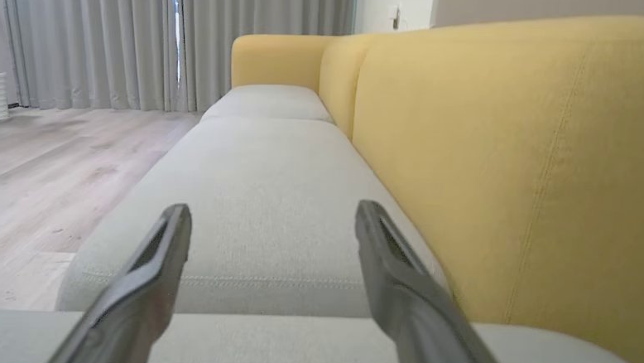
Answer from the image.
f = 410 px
In camera coordinates, the spot at (224, 57) has a depth of 3.42 meters.
Seen from the camera, the spot at (103, 143) lies further off than the spot at (278, 118) by about 0.88 meters.
The distance from the camera to the spot at (2, 149) comes out to 2.11 meters.
When the spot at (484, 125) and the spot at (82, 79) are compared by distance to the camera, the closer is the spot at (484, 125).
